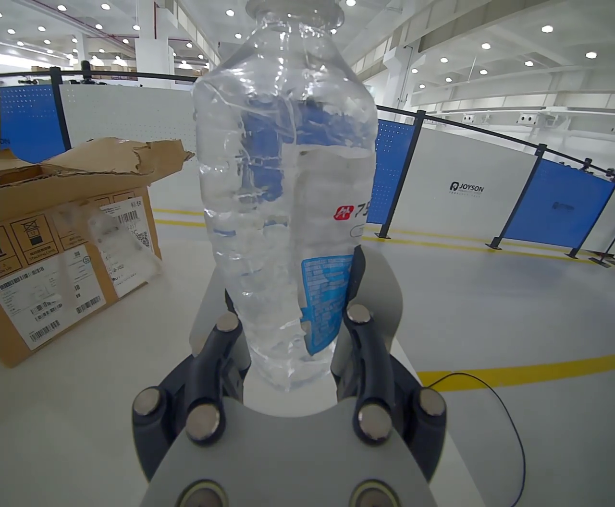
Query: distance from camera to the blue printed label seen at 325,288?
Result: About 0.094 m from the camera.
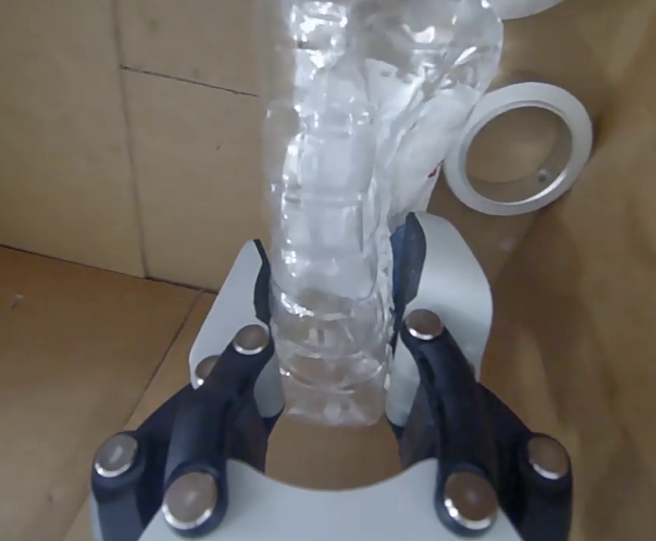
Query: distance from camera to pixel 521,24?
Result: About 0.106 m from the camera.
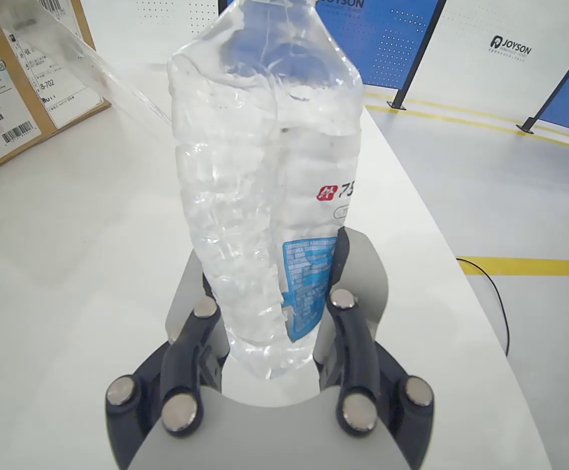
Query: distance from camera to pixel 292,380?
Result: About 0.145 m from the camera.
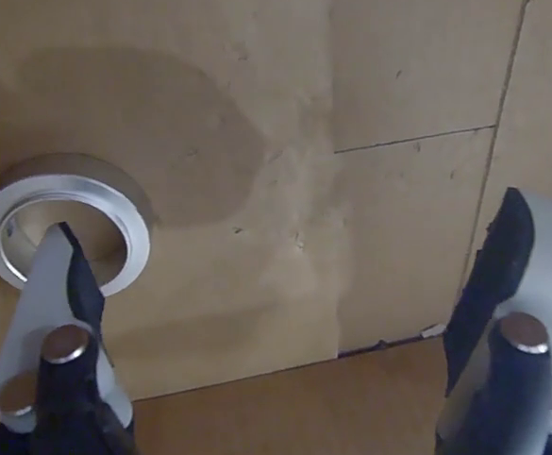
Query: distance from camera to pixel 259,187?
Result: About 0.158 m from the camera.
